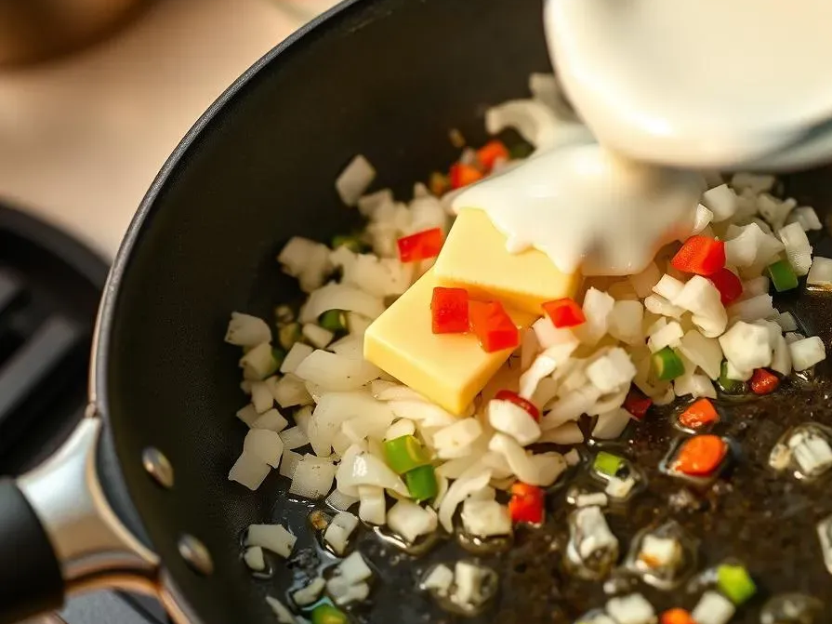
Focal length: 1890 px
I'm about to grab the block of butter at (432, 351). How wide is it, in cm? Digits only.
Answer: 3
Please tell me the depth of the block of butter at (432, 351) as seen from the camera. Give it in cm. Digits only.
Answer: 46
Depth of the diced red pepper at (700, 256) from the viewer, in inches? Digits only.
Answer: 19
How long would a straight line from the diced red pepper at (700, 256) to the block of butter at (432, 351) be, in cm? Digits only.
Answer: 7
